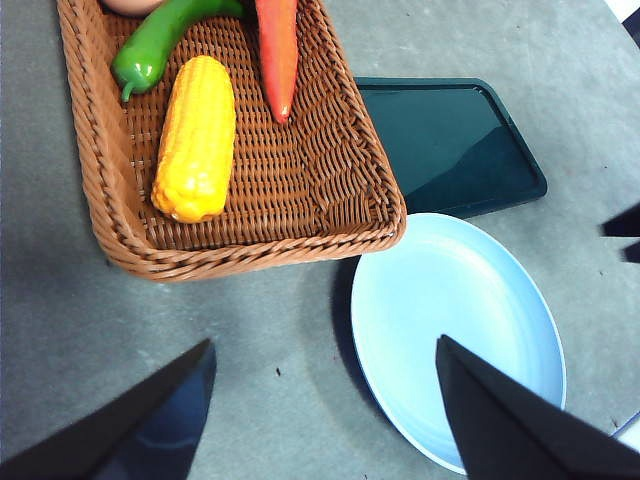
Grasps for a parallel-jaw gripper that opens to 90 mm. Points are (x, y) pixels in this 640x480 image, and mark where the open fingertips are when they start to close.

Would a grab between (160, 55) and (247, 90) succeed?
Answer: No

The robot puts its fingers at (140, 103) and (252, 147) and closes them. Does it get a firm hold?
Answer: Yes

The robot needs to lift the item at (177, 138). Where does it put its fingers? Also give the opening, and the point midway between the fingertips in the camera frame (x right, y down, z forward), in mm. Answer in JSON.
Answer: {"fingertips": [[143, 131], [242, 158]], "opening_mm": 67, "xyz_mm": [-91, -65, 313]}

